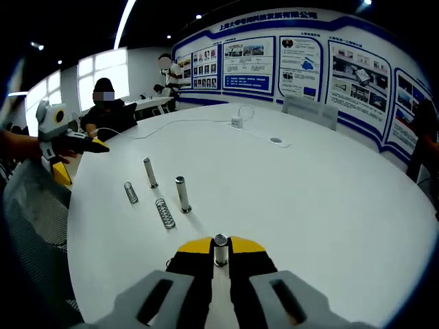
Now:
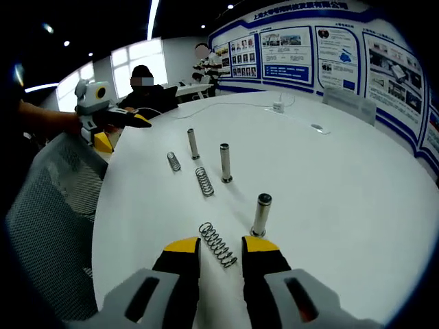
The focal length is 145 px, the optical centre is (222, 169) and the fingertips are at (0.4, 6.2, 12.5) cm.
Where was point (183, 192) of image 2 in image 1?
[145, 225]
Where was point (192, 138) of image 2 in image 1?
[149, 168]
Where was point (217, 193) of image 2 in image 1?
[178, 225]
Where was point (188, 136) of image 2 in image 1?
[145, 165]
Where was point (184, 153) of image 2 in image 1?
[142, 182]
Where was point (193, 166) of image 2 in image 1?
[152, 196]
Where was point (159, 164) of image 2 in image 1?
[118, 195]
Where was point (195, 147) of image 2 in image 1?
[153, 176]
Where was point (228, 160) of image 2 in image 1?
[184, 192]
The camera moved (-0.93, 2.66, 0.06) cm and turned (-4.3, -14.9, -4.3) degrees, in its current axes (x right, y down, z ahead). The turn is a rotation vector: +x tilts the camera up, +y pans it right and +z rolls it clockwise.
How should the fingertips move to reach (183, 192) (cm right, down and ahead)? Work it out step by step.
Same point in image 1: (145, 225)
Lens distortion: too large to triangulate
Depth ≈ 20.3 cm
Right of the camera = (x − centre x) × depth / focal length = (183 − 222) × 20.3 / 145 = -5.5 cm
Down from the camera = (y − centre y) × depth / focal length = (192 − 169) × 20.3 / 145 = 3.2 cm
Offset = (right, down, depth) − fingertips = (-5.5, 3.2, 20.3) − (0.4, 6.2, 12.5) = (-5.9, -3.0, 7.8) cm
Between the fingers? no
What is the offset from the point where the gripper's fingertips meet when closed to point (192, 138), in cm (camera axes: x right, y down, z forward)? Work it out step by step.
Same point in image 1: (149, 168)
Lens distortion: small
Without the rotation = (149, 168) rotated by (4.3, 14.9, 4.3) degrees = (192, 154)
Parallax in y = 154 − 138 = 16 px
Pixels from centre = 154 − 169 = -15 px
Depth = (focal length × move down − pixels from centre × move ahead) / parallax = (145 × 2.66 − (-15) × 0.06) / 16 = (385.7 − (-0.9)) / 16 = 386.6 / 16 = 24.2 cm
Right of the camera ≈ -5.1 cm
Down from the camera ≈ -5.4 cm
Offset = (right, down, depth) − fingertips = (-5.1, -5.4, 24.2) − (0.4, 6.2, 12.5) = (-5.5, -11.6, 11.7) cm
Between the fingers? no
